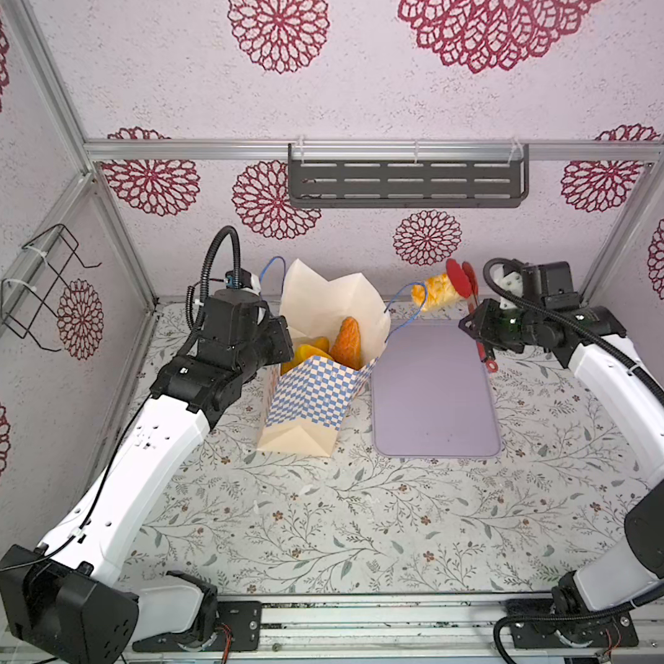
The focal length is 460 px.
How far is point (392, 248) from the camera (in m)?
1.178
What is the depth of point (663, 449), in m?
0.464
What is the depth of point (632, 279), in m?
1.098
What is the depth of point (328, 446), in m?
0.925
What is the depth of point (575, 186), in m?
1.042
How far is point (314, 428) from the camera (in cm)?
88.1
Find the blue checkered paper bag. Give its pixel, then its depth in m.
(309, 402), 0.845 m
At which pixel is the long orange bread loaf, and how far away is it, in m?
(346, 350), 0.934 m
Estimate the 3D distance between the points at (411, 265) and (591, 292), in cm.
49.6
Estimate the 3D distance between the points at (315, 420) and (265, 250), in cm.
51.2
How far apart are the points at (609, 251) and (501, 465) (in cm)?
62.0
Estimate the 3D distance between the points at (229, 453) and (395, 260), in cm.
63.3
